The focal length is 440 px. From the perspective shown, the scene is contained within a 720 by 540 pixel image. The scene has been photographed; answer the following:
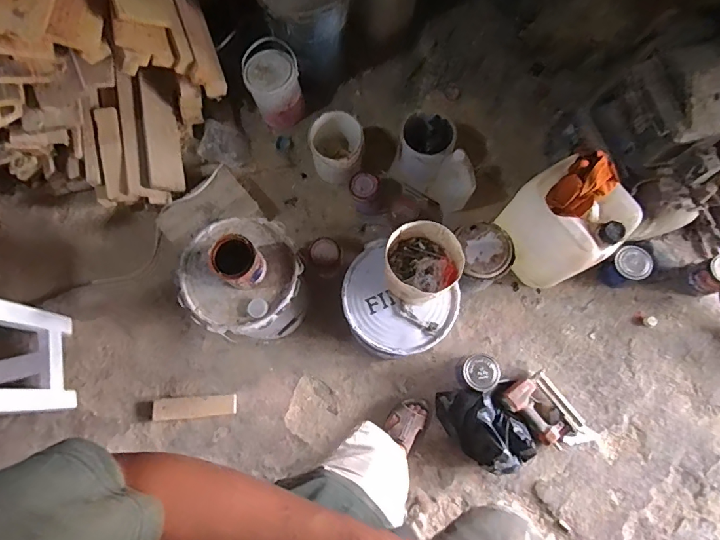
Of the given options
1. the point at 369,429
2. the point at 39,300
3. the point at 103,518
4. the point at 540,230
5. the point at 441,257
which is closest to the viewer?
the point at 103,518

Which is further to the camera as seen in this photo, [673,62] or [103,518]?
[673,62]

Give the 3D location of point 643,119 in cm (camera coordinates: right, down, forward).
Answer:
(78.9, -41.8, 121.0)

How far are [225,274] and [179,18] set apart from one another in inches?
36.64

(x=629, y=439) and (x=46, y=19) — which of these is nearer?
(x=46, y=19)

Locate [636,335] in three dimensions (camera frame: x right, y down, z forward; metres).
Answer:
(0.944, 0.225, 1.485)

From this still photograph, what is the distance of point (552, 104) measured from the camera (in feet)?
5.683

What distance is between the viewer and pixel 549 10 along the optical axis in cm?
179.1

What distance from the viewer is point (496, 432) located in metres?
1.341

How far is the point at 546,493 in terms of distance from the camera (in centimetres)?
134.3

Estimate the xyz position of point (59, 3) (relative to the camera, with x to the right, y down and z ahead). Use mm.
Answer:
(-797, -708, 1158)

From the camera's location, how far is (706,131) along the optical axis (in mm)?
1124

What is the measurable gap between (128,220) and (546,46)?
180.3 cm

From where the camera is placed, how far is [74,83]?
1341mm

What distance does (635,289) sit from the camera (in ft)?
5.026

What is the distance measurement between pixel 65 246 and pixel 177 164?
551mm

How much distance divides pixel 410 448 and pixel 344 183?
0.894m

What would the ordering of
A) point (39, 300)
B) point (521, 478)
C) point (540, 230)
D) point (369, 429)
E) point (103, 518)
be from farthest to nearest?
point (39, 300), point (521, 478), point (540, 230), point (369, 429), point (103, 518)

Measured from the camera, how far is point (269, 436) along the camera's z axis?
1407 millimetres

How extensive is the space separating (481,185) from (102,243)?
4.765ft

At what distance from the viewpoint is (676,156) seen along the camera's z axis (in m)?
1.227

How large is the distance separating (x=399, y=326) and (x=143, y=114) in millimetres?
1187
